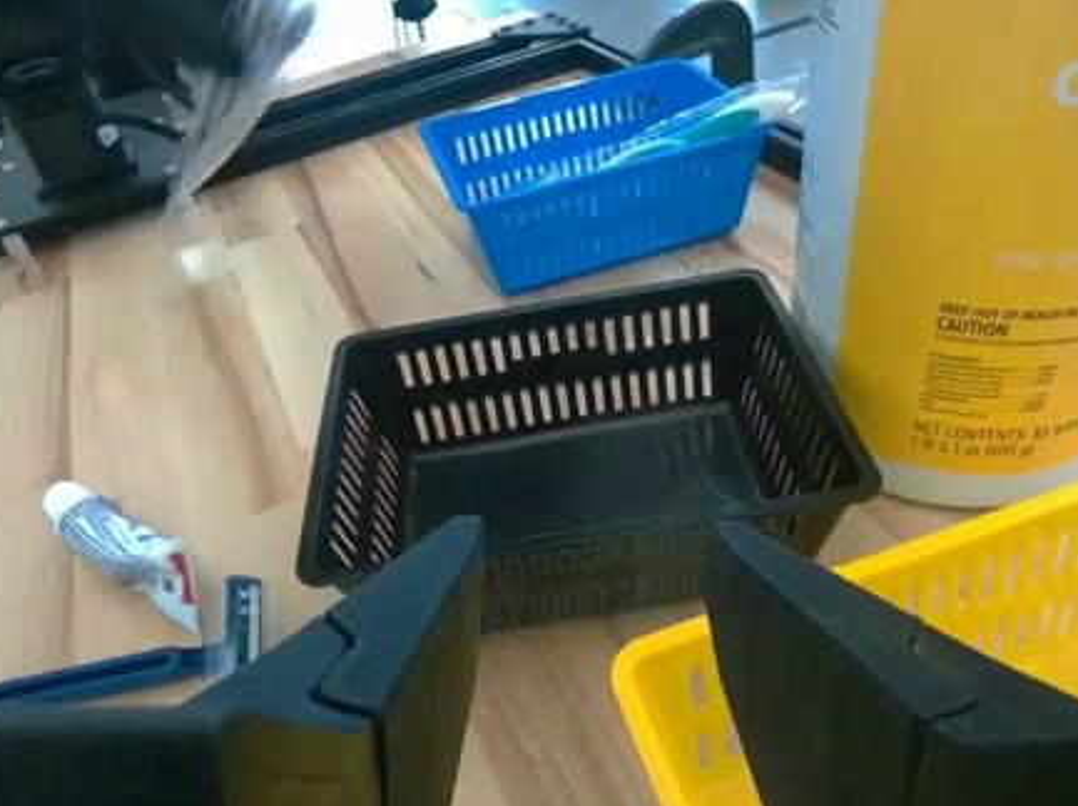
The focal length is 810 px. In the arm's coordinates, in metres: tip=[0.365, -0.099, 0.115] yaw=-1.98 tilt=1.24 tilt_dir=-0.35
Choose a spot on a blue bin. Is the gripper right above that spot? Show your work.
Blue bin: at (593, 220)
Going straight down, the gripper lands at: (647, 793)
Offset right in the image ≈ 0.002 m
Offset up in the image ≈ 0.276 m
Image right, in the arm's axes = (cos(yaw), sin(yaw)) = (cos(-1.98), sin(-1.98)) = (-0.398, -0.917)
Image up, in the arm's axes = (-sin(yaw), cos(yaw)) = (0.917, -0.398)
Move = offset right × image right + offset up × image up = 0.002 × (-0.398, -0.917) + 0.276 × (0.917, -0.398) = (0.252, -0.112) m
Goal = tip + move = (0.365, -0.099) + (0.252, -0.112) = (0.617, -0.211) m
Distance to move = √(0.252² + (-0.112)²) = 0.276 m
Lined up (within 0.02 m)? 0.276 ≥ 0.02, so no
